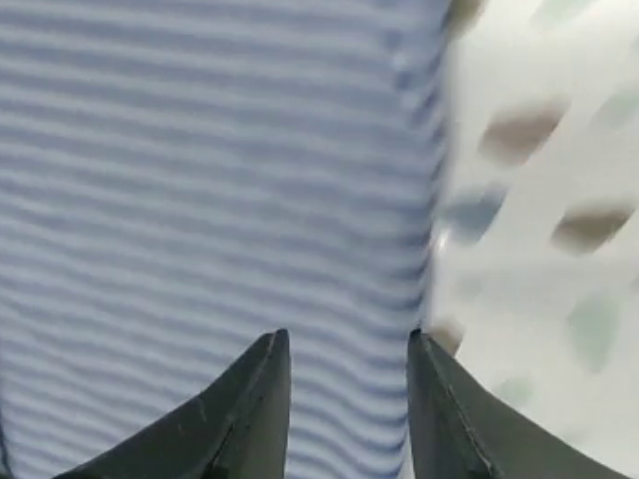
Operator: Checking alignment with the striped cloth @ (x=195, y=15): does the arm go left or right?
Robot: left
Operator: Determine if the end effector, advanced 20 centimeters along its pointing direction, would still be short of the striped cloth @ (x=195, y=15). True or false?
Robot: False.
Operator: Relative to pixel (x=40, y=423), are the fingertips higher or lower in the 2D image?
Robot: Higher.
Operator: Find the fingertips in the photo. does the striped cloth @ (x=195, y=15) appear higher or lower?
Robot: Higher.
